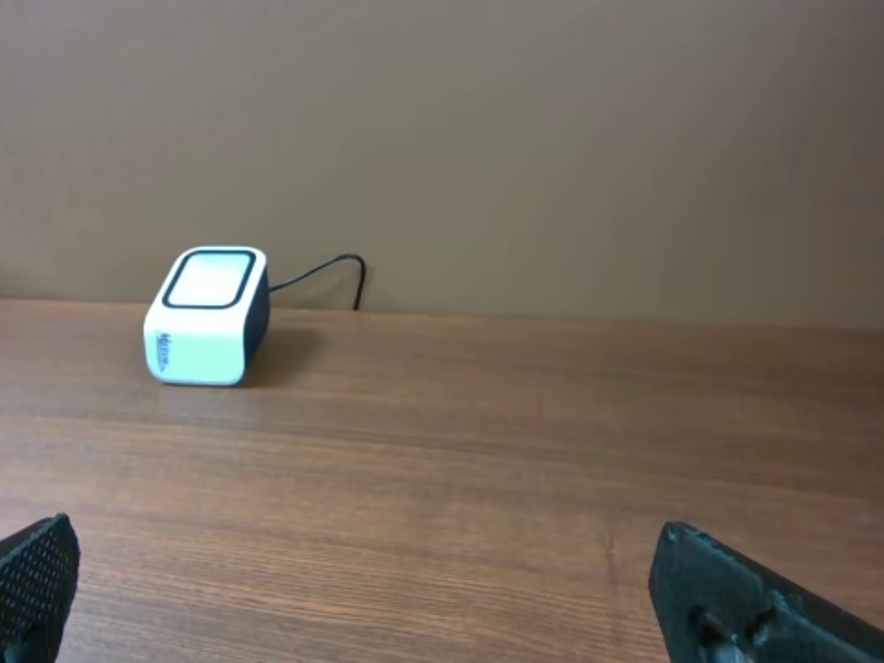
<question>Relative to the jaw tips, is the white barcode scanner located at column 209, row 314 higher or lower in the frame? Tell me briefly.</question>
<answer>In the frame, the white barcode scanner located at column 209, row 314 appears higher than the jaw tips.</answer>
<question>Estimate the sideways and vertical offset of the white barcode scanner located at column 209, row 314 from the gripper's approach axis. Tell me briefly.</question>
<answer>Go 13.2 cm to the left and 12.4 cm down.</answer>
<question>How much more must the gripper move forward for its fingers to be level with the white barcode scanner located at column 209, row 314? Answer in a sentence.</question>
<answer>The approach-axis offset between the TCP and the white barcode scanner located at column 209, row 314 is 38.6 cm.</answer>
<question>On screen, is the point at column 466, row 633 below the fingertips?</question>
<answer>Yes.</answer>
